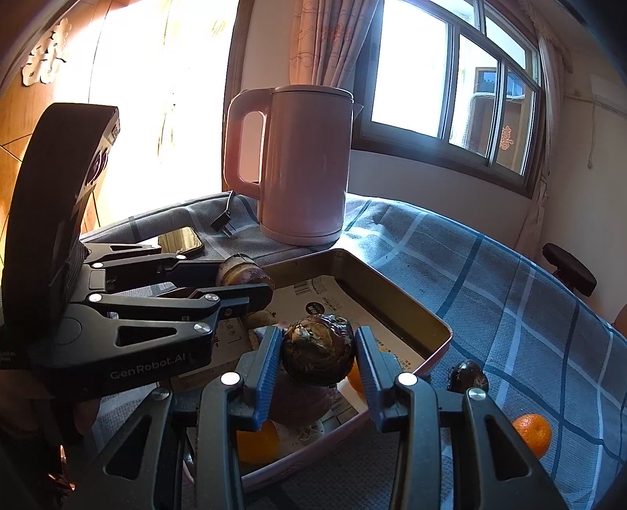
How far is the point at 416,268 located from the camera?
0.310m

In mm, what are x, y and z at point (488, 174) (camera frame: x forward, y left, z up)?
(1240, -1182, 654)

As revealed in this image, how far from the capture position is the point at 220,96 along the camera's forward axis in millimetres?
768

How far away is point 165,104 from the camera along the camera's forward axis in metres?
0.789

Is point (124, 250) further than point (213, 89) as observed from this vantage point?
No

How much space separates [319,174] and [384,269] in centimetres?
15.5

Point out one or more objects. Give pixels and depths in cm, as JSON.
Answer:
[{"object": "tablecloth", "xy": [510, 306], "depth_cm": 24.3}, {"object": "dark round fruit", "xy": [318, 353], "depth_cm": 10.8}]

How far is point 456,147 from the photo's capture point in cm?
114.9

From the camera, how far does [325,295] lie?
25.4 cm

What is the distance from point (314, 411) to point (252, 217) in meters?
0.359

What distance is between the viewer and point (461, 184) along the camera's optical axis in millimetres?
1235

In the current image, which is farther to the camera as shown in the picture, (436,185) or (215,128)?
(436,185)

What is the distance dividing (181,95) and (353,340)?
120.3 centimetres

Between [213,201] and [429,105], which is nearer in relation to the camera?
[213,201]

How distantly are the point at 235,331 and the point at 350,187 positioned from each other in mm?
1037

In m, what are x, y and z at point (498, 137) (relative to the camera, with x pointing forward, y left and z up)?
(1.137, -1.291, 0.940)

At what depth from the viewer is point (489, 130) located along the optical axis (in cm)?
116.0

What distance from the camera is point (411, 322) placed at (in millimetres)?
204
